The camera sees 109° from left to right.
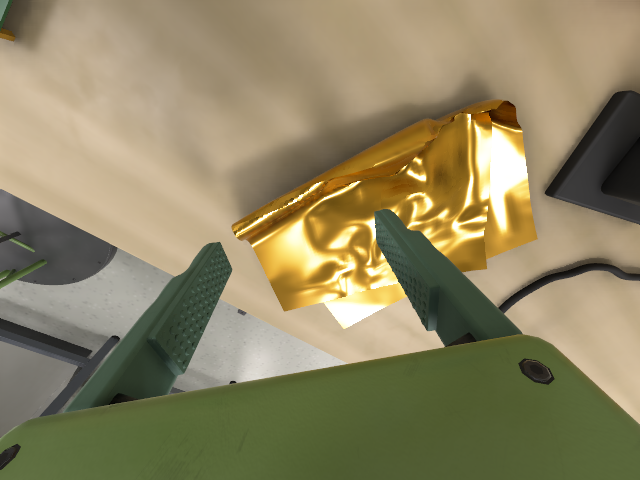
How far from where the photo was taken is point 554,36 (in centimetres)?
16.2

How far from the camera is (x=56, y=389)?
1061 mm

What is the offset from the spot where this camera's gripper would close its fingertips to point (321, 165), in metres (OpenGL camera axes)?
(0.014, 0.062, -0.045)

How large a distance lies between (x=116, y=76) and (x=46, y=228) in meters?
0.854

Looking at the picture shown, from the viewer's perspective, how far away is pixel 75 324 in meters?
1.172

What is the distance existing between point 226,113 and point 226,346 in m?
1.419

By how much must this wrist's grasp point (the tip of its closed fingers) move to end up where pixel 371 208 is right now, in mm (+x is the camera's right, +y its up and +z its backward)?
(56, 27, -51)

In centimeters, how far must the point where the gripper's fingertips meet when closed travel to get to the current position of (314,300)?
12.6

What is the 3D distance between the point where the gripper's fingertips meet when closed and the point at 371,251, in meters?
0.097

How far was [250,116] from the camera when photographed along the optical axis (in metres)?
0.172

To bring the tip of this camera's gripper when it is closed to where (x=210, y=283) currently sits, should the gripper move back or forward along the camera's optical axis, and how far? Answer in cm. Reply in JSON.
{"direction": "back", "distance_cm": 2.6}

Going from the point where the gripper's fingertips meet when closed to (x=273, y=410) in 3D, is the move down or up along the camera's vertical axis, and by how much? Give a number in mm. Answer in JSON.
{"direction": "down", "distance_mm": 29}

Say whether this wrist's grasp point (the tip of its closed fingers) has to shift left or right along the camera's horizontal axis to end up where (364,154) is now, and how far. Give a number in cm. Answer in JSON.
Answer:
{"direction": "right", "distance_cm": 4.3}

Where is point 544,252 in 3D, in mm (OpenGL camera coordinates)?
(239, -13, -246)

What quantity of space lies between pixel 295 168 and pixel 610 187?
0.265 metres

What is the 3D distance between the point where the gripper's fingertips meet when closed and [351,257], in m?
0.096

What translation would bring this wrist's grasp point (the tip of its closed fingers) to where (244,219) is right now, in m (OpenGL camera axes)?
(-0.040, 0.015, -0.014)

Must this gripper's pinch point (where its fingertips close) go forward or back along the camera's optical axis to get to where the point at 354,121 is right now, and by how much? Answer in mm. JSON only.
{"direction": "forward", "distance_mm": 32}

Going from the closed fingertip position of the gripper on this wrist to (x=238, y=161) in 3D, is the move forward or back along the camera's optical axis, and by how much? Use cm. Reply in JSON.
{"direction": "forward", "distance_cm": 3.9}

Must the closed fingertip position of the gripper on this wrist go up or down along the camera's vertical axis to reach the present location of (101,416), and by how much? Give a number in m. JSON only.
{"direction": "down", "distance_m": 0.034}
